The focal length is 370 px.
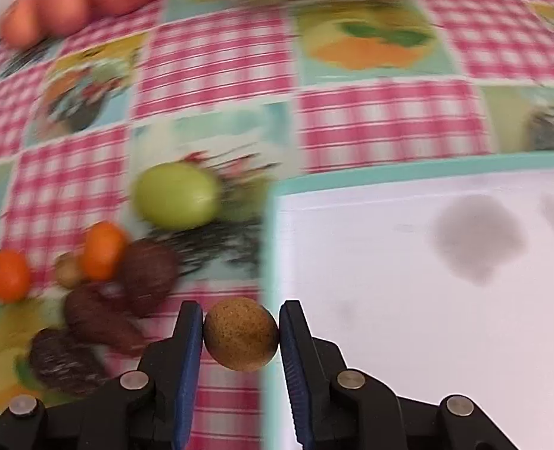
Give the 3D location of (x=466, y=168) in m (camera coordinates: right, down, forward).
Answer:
(0.103, -0.029, 0.176)

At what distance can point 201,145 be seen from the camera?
233 mm

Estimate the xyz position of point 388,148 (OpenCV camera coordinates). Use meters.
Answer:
(0.069, -0.046, 0.212)

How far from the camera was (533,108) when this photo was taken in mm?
200

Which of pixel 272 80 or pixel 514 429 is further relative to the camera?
pixel 272 80

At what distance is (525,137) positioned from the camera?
197 mm

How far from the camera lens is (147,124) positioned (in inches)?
9.67

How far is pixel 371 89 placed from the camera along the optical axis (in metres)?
0.22

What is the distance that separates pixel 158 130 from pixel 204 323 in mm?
170

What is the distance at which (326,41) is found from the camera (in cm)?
24.6

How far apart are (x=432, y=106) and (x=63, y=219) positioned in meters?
0.27

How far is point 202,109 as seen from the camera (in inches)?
9.47

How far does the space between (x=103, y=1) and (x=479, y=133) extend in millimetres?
359

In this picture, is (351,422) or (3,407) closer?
(351,422)

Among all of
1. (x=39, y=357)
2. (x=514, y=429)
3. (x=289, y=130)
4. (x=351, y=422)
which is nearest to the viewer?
(x=351, y=422)

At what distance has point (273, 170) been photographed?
8.63 inches

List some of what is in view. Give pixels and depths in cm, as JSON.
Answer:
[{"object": "white tray", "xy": [507, 315], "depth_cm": 16.4}, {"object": "small brown round fruit", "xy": [242, 334], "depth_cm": 11.2}]

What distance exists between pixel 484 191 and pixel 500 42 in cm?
13.9
